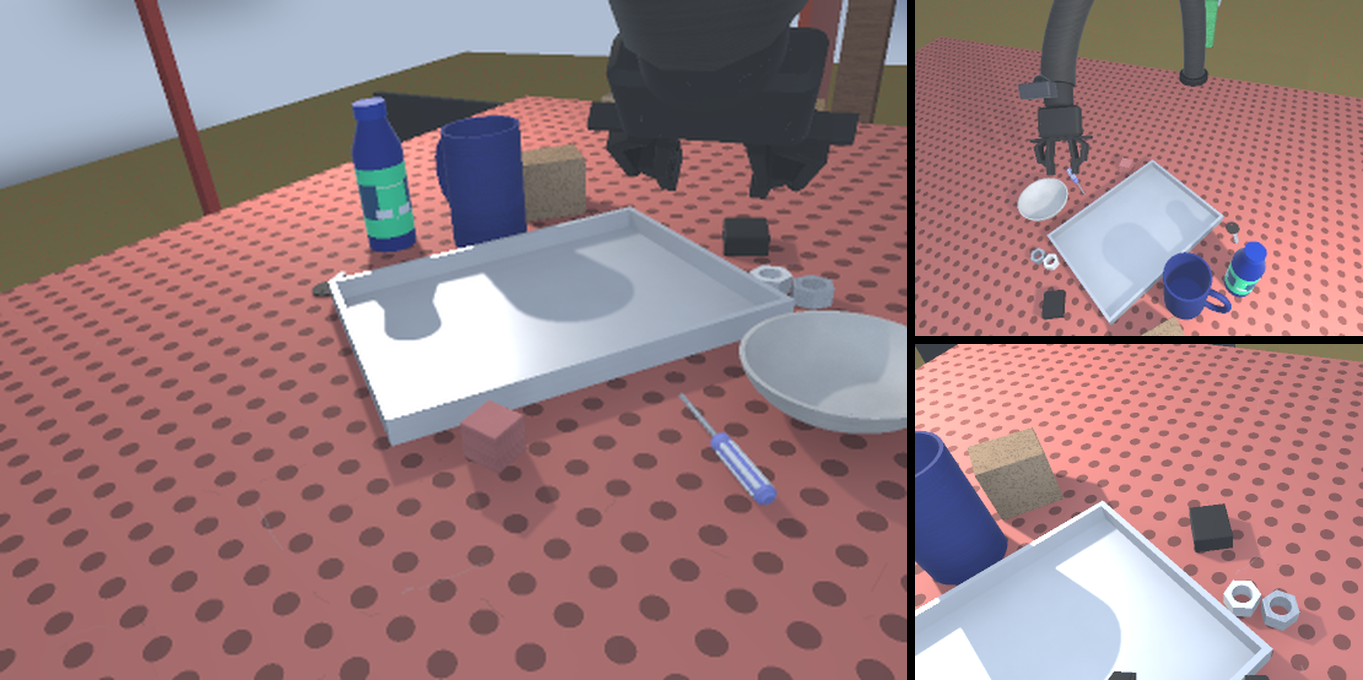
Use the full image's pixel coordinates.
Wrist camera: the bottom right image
What's the depth to the tray at pixel (x=998, y=668) (millimetres)?
285 mm from the camera.
Which one is more distant from the lens: the box at pixel (x=1015, y=473) or the nut at pixel (x=1245, y=590)?
The box is more distant.
How far is the spot at pixel (x=1215, y=533) from where the picture was taken (millimetres)?
327 mm or so.
